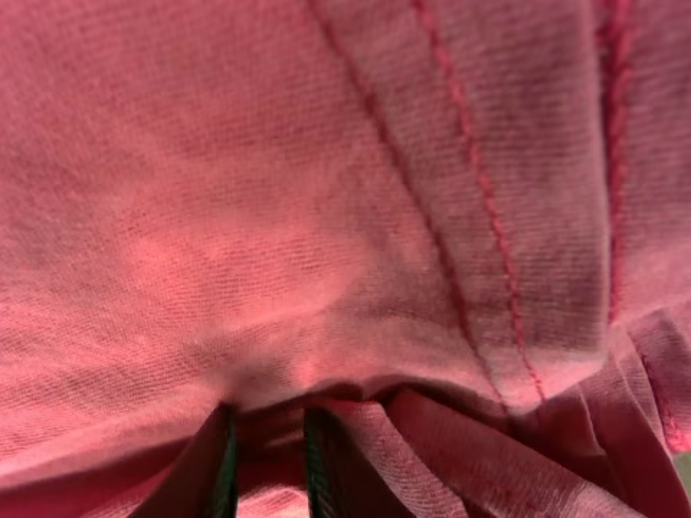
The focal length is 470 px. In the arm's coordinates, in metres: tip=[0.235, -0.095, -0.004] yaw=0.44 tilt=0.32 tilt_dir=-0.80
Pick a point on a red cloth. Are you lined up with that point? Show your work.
Red cloth: pixel (187, 206)
Spot straight below the gripper: (277, 412)
Error right in the picture ≈ -0.011 m
Error up in the picture ≈ 0.054 m
Picture right, in the arm's axes = (cos(yaw), sin(yaw)) = (cos(0.44), sin(0.44)) = (0.905, 0.426)
Picture up, in the arm's axes = (-sin(yaw), cos(yaw)) = (-0.426, 0.905)
Move = error right × picture right + error up × picture up = -0.011 × (0.905, 0.426) + 0.054 × (-0.426, 0.905) = (-0.033, 0.044) m
Goal = tip + move = (0.235, -0.095) + (-0.033, 0.044) = (0.202, -0.051) m
Distance to move = √((-0.033)² + 0.044²) = 0.055 m
Lined up (within 0.02 m)? 0.055 ≥ 0.02, so no
